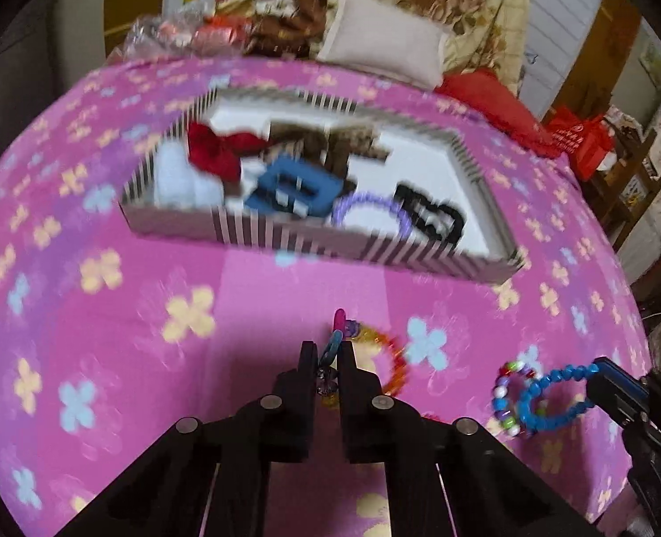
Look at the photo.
The extra depth of the spot at (371, 56) over the red bow near (215, 149) is 44 centimeters.
The distance between the lens and the spot at (482, 293) is 22 centimeters.
The nearer to the camera, of the spot at (382, 82) and the striped box near (257, 229), is the striped box near (257, 229).
